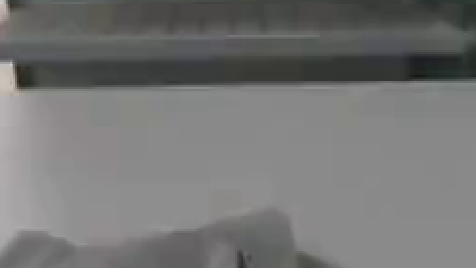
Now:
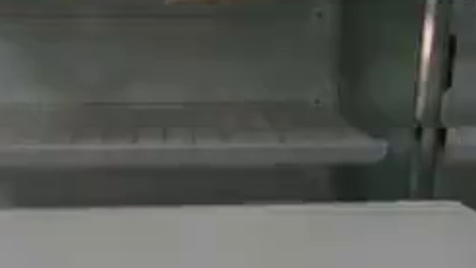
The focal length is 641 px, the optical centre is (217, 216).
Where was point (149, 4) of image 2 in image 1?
out of view
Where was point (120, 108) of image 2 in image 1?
[184, 0]
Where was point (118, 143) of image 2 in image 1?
[185, 33]
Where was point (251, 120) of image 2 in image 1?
[325, 11]
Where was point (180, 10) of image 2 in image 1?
out of view
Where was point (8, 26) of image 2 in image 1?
out of view
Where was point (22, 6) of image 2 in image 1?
out of view
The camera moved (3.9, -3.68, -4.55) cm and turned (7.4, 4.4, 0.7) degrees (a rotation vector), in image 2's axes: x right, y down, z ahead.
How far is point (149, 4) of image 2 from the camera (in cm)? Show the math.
Same point in image 1: out of view, so can't triangulate
Depth ≈ 146.5 cm
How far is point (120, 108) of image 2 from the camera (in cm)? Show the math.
Same point in image 1: (184, 0)
Lens distortion: small
Corrected for the turn = (184, 0) rotated by (-7.4, -4.4, -0.7) degrees = (134, 88)
Shift in y = 88 - 108 = -20 px
Pixels from centre = 88 - 216 = -128 px
Depth = (focal length · move down - pixels from centre · move ahead) / shift = (641 · (-3.68) - (-128) · (-4.55)) / (-20) = (-2358.88 - 582.4) / (-20) = -2941.28 / (-20) = 147.1 cm
